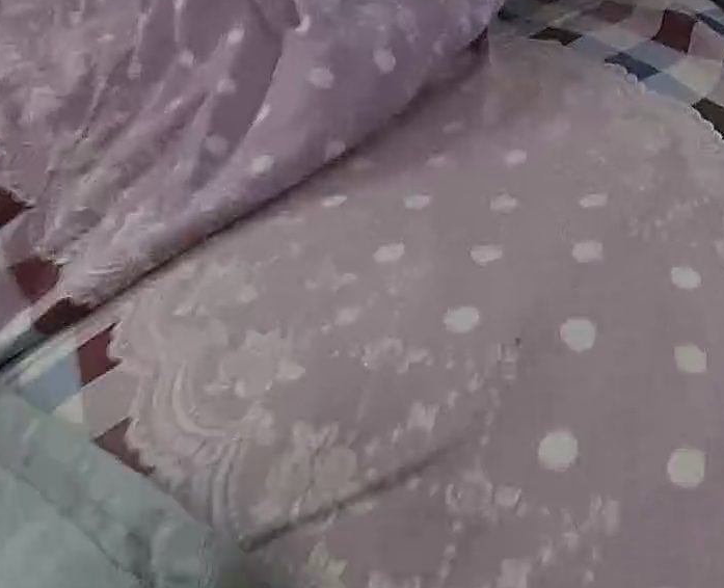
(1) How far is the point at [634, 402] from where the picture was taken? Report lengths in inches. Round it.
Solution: 5
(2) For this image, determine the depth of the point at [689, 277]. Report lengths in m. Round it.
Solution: 0.16
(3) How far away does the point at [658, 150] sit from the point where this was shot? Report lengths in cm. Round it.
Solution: 21
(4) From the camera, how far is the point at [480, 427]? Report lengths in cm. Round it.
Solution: 14
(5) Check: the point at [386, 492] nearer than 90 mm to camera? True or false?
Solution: False.
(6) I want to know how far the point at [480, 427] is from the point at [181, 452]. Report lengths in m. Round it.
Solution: 0.08
